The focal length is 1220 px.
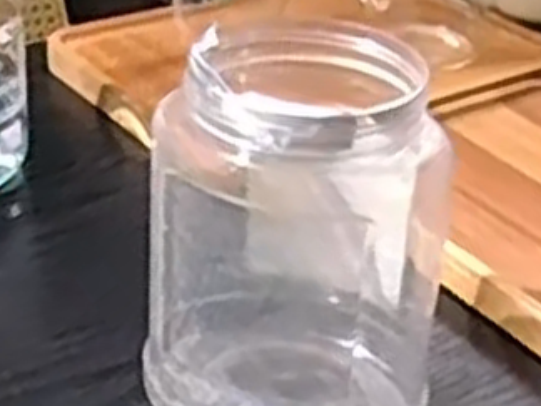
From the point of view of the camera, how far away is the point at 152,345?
1.617 ft

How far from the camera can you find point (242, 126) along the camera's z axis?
1.363 feet

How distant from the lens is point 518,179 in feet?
2.20

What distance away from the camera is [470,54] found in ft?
2.65

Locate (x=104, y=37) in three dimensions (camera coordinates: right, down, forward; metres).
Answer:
(-0.105, -0.105, 0.780)

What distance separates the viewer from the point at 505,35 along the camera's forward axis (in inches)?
32.64

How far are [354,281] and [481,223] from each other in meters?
0.12

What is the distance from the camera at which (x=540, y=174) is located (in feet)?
2.23

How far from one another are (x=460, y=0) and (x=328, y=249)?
0.37m

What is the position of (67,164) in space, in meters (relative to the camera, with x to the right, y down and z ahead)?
(-0.112, -0.021, 0.685)

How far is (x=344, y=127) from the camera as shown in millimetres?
412

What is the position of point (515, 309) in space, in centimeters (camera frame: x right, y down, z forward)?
(11.2, 4.9, 55.8)

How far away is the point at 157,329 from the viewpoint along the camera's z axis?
491 mm

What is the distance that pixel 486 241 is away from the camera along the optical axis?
1.986ft
